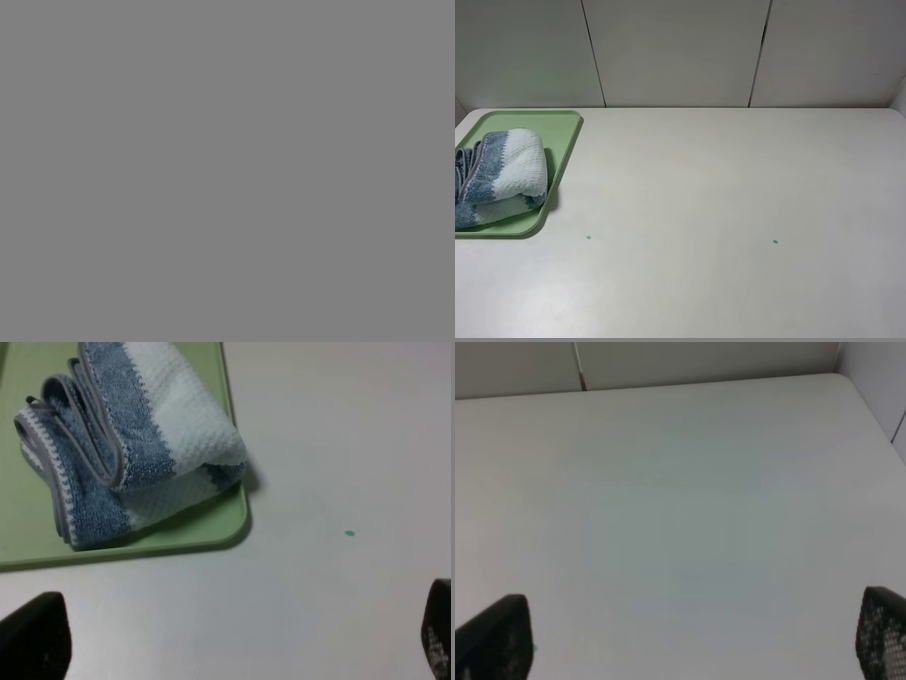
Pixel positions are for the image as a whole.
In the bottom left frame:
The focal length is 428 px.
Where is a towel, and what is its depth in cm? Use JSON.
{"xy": [134, 447], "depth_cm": 34.4}
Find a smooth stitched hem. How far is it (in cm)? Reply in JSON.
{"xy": [107, 427], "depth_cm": 36.1}
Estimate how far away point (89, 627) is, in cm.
35.0
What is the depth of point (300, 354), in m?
0.519
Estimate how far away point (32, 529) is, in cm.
39.3
